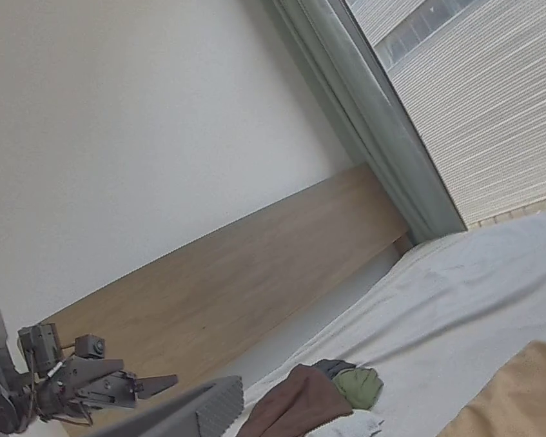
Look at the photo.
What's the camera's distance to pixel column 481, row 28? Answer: 0.971 m
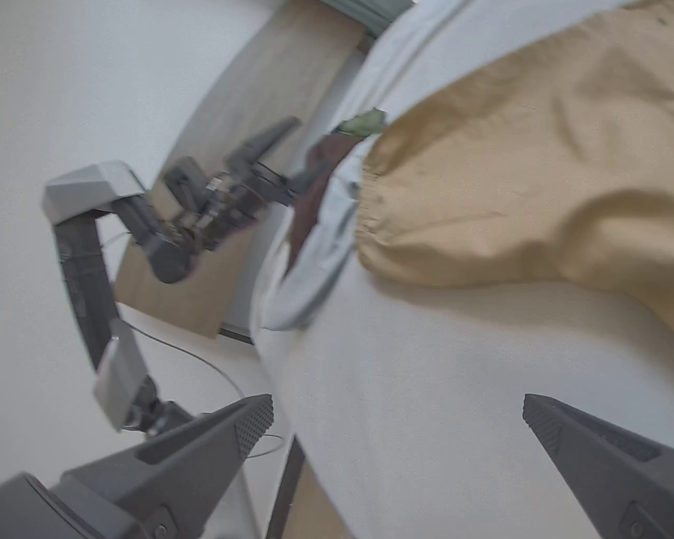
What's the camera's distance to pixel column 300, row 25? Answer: 0.960 m
